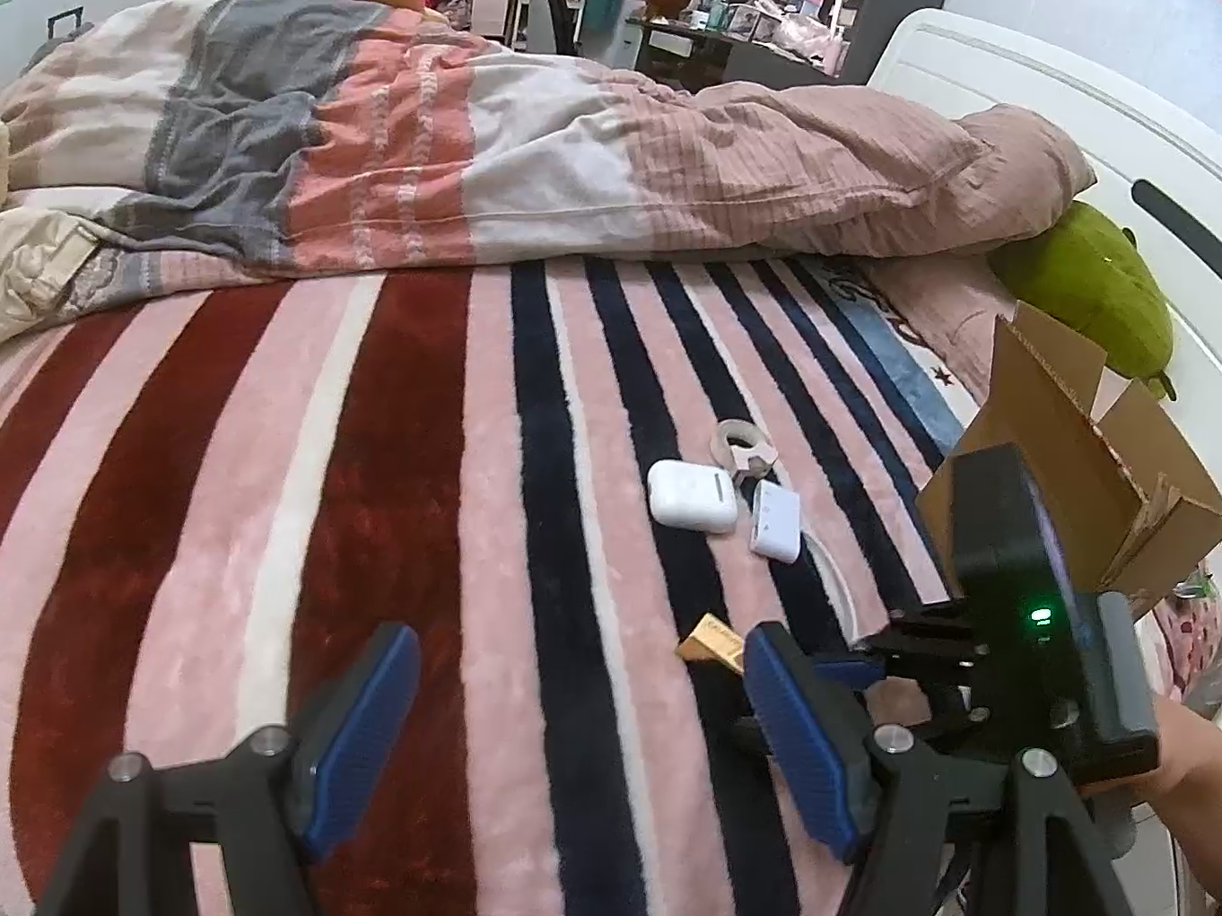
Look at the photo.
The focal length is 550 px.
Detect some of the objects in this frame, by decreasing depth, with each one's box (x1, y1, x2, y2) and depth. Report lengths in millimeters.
1. white power adapter: [647, 459, 738, 534], 299 mm
2. white power adapter: [749, 480, 802, 563], 295 mm
3. small tan box: [676, 614, 744, 675], 238 mm

